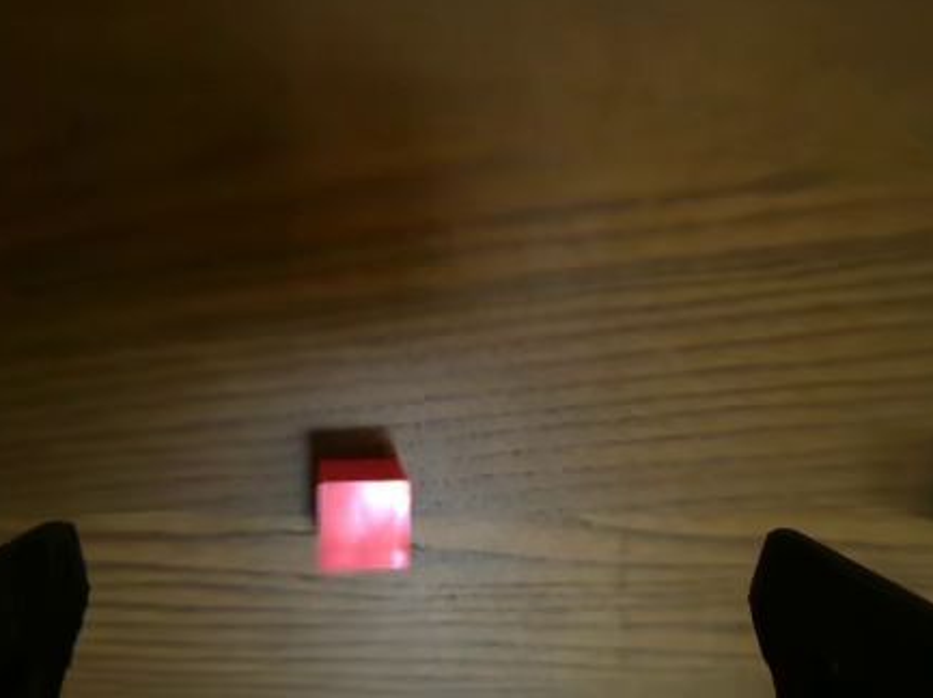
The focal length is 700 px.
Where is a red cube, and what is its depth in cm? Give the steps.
Pixel: (365, 485)
Opposite edges: (362, 460), (366, 570)
Size in the image = √((366 - 362)² + (570 - 460)²) = 110 px
Physical size ≈ 3.2 cm
Depth = focal length · physical size / size in the image = 700 · 3.2 / 110 = 20.4 cm
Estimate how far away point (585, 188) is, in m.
0.237
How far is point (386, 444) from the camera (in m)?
0.229
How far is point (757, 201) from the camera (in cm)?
24.6
